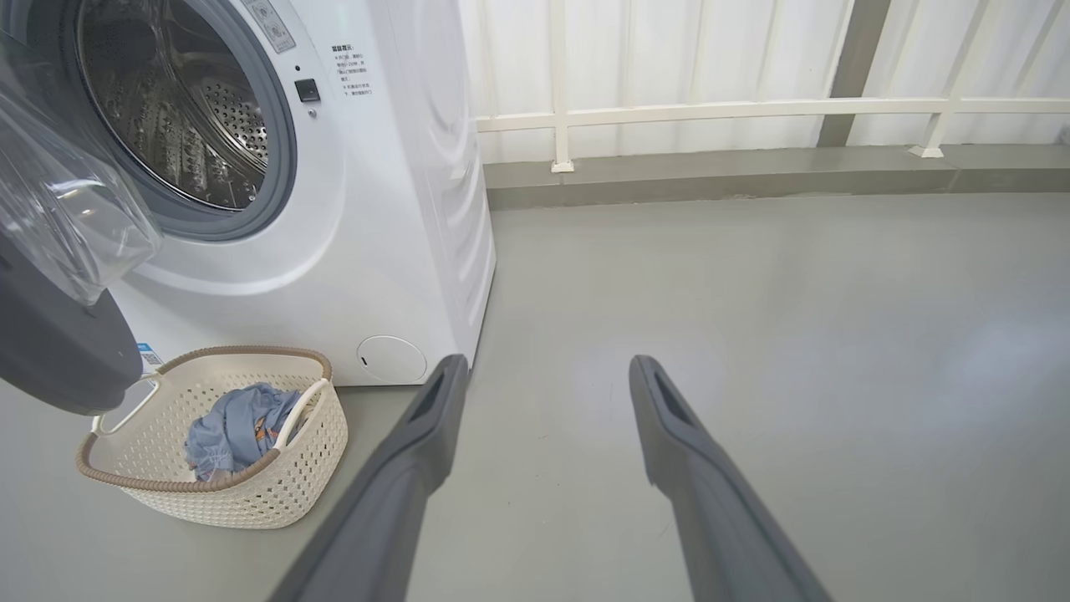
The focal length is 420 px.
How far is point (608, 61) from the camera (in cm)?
114.6
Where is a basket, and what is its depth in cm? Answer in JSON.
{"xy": [131, 456], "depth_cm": 51.9}
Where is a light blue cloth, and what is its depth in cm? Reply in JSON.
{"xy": [228, 444], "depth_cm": 48.9}
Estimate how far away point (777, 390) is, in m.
0.625
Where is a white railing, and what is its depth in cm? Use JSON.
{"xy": [949, 103], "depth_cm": 108.1}
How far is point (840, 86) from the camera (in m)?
1.172
